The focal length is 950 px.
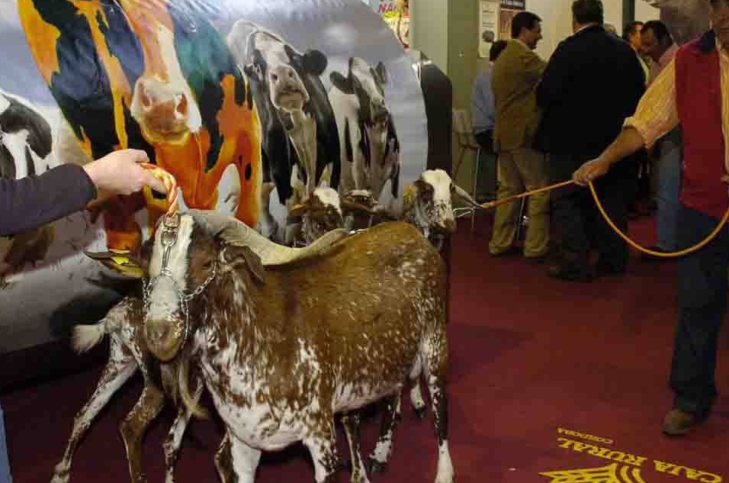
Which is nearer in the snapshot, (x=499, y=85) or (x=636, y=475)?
(x=636, y=475)

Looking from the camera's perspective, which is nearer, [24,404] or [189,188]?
[189,188]

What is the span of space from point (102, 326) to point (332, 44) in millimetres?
1852

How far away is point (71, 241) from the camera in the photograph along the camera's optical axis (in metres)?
3.21

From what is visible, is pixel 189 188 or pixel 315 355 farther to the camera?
pixel 189 188

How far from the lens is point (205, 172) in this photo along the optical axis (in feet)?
11.8

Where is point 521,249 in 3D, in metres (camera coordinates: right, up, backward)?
(1.38, -0.07, -8.43)

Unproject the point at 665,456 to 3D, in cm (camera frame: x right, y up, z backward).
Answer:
(121, -87, -392)

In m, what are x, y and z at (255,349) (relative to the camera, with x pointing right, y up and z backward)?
(-0.32, -0.31, -2.75)

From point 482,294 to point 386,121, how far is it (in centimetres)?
244

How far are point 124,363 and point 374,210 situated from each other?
128 centimetres

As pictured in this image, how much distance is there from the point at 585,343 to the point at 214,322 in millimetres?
3396

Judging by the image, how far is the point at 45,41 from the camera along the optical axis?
312 cm

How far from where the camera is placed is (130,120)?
331 cm

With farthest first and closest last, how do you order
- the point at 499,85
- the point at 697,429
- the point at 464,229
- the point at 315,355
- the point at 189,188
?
the point at 464,229 → the point at 499,85 → the point at 697,429 → the point at 189,188 → the point at 315,355

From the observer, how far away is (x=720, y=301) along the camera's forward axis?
13.3ft

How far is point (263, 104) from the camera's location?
3906mm

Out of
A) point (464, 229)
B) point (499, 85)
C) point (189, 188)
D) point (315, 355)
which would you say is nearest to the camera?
point (315, 355)

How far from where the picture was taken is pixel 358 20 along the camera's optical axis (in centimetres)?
478

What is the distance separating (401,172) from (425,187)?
2.55ft

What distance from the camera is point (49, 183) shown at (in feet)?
5.69

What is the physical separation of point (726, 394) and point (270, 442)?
2731mm

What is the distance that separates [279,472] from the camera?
3781 mm
